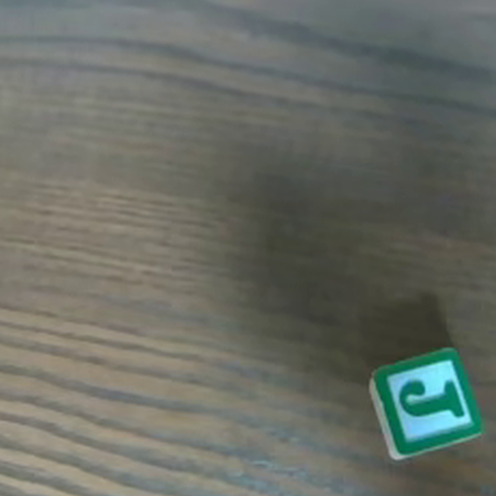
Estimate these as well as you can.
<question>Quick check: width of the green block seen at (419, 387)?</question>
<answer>3.2 centimetres</answer>
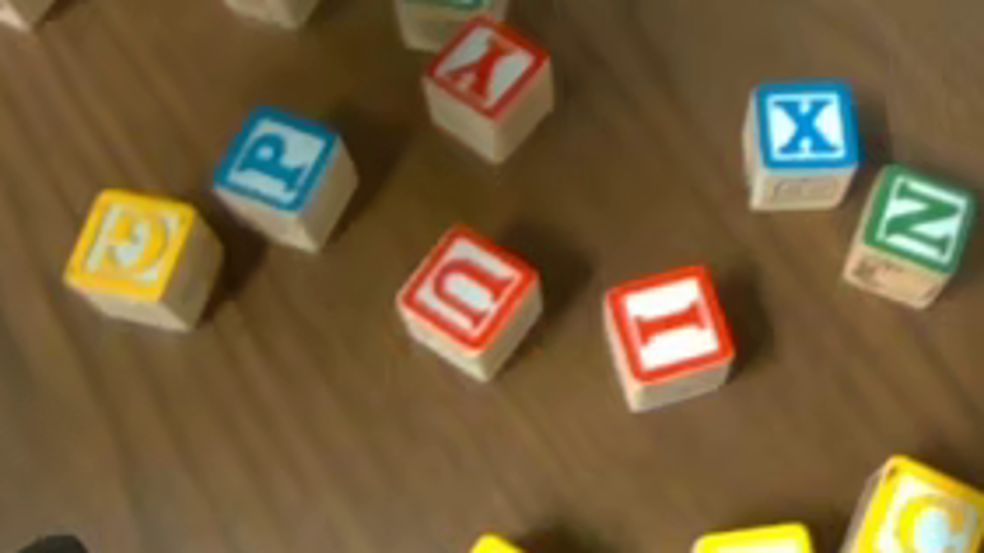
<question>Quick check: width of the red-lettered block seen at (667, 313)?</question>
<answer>3.2 centimetres</answer>
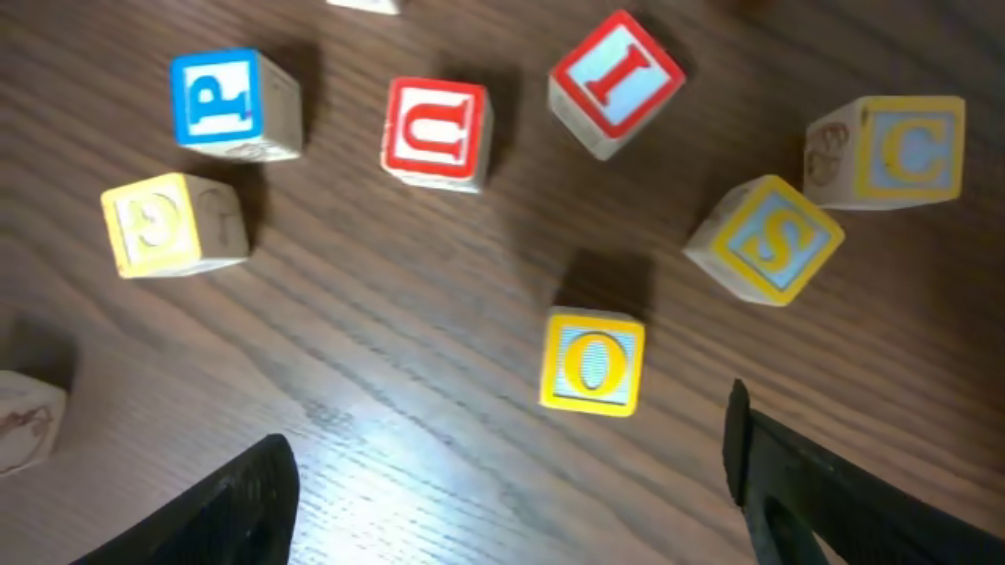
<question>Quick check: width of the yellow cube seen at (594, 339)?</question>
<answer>3.0 centimetres</answer>
